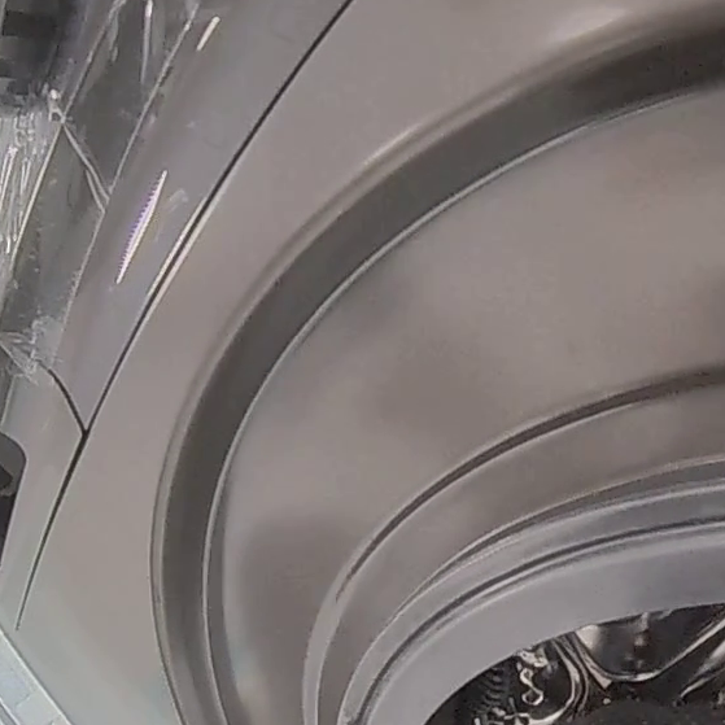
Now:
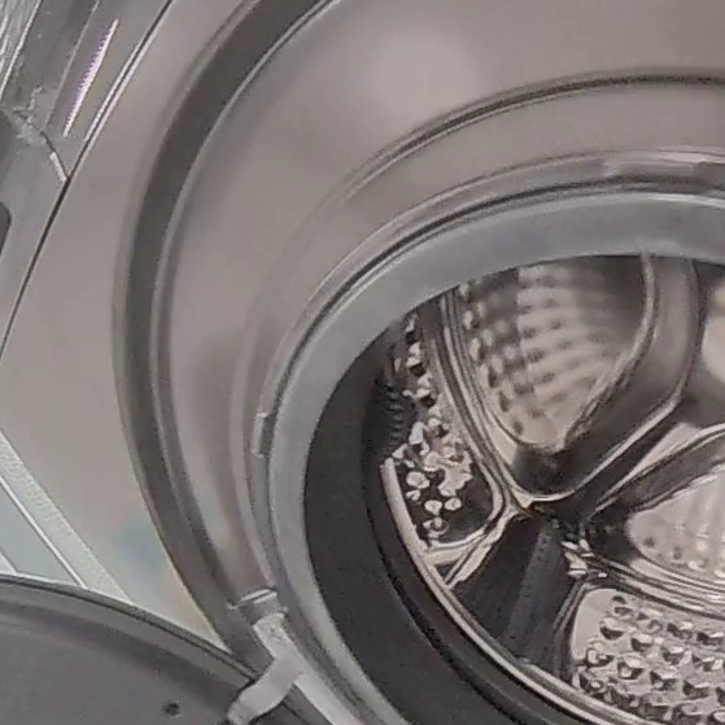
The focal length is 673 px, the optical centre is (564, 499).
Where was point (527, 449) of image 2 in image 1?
[610, 631]
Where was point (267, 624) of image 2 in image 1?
out of view
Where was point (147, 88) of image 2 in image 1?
[168, 341]
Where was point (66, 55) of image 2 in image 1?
[69, 280]
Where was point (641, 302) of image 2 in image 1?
hidden
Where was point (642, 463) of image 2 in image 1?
out of view
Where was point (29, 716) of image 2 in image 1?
out of view
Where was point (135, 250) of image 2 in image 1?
[173, 524]
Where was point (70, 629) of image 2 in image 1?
out of view
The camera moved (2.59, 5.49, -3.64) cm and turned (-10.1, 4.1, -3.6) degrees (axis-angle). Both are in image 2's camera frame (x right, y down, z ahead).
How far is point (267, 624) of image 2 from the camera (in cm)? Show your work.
Match in image 1: out of view, so can't triangulate
Depth ~ 31.2 cm
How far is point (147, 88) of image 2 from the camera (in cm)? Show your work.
Match in image 1: (168, 341)
Lens distortion: too large to triangulate
Depth ~ 15.6 cm
